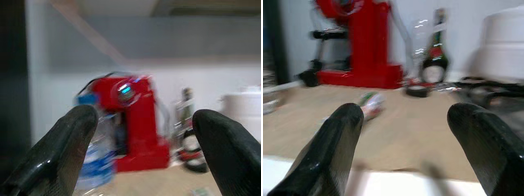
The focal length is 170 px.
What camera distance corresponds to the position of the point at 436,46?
1.778ft

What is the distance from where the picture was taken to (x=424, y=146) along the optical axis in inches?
7.80

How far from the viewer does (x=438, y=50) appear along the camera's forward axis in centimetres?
53.8

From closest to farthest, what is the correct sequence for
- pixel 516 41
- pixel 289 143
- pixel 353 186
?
pixel 353 186 → pixel 289 143 → pixel 516 41

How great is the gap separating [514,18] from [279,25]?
0.891m

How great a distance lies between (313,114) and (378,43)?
284mm

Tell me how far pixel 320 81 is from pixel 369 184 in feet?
1.421

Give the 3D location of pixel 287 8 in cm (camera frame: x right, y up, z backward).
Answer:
(-49.6, 41.6, -77.5)

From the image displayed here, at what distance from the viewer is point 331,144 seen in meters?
0.062

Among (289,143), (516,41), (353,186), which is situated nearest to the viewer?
(353,186)

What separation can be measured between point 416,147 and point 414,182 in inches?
2.13

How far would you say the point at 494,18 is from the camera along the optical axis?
43.1 centimetres

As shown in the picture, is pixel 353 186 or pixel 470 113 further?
pixel 353 186

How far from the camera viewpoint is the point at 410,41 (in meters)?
0.575

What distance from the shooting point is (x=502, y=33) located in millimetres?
413

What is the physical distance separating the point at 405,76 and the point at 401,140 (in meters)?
0.437

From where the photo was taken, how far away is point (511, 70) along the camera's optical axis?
0.408m

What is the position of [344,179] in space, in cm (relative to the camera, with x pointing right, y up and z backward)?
(-2.2, -3.6, -7.3)

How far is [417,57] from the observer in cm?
53.5

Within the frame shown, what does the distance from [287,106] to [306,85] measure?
0.563 feet

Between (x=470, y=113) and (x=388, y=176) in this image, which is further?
(x=388, y=176)

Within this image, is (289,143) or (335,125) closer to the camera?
(335,125)

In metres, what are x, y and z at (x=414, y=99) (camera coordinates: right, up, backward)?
(0.049, -0.004, -0.396)
